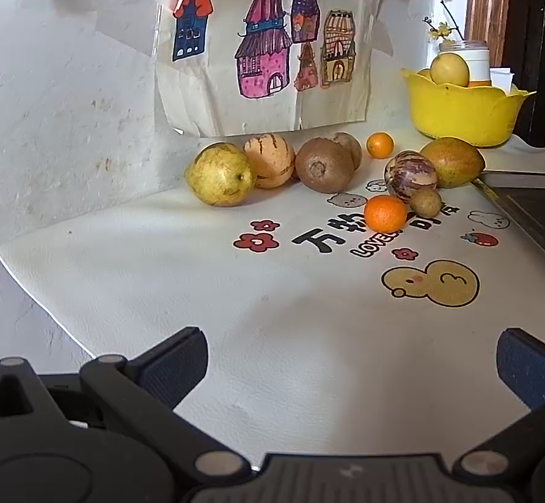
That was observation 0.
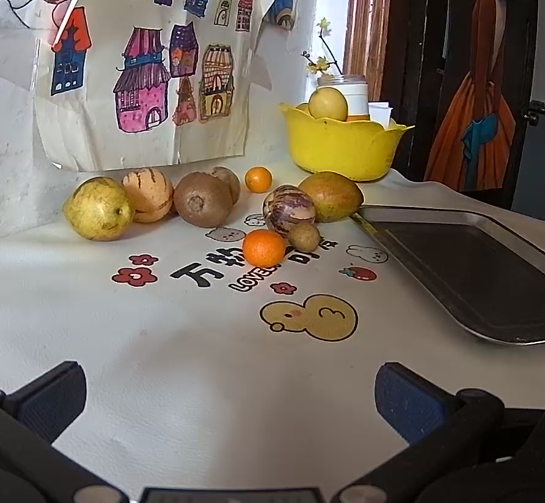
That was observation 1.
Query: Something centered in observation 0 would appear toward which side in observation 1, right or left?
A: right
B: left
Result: B
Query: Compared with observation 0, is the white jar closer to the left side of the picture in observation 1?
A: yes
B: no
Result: A
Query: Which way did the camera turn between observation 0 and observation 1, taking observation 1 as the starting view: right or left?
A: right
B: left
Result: B
